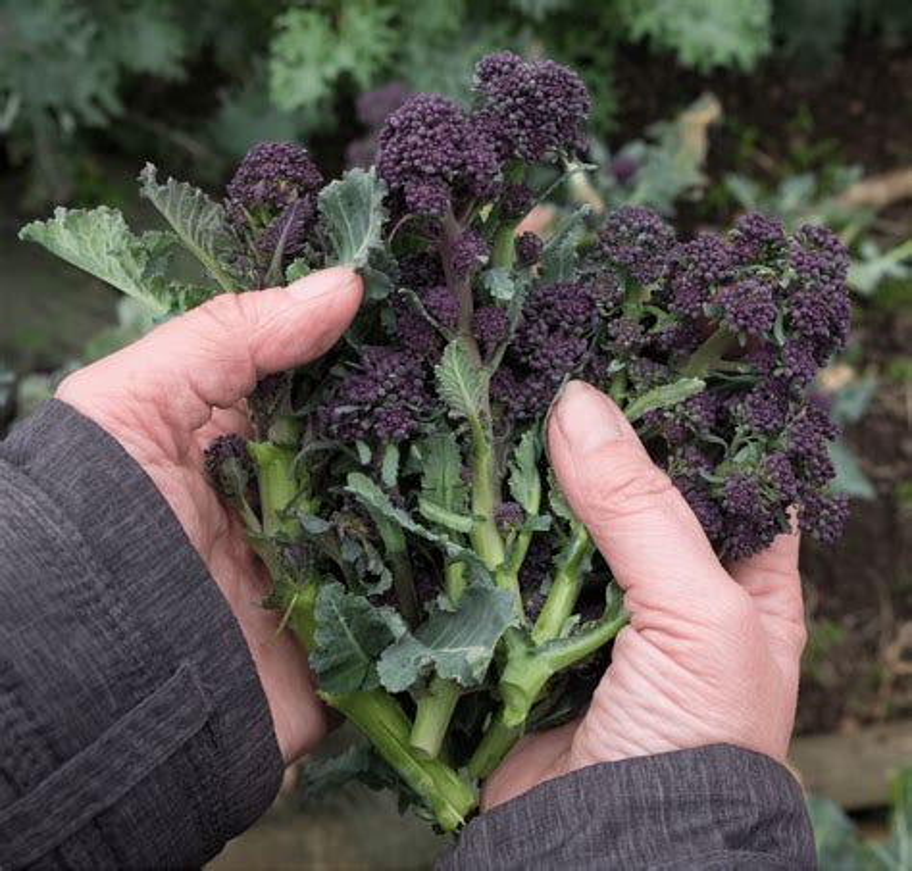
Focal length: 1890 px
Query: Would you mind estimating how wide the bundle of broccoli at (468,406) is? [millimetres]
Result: 220 millimetres
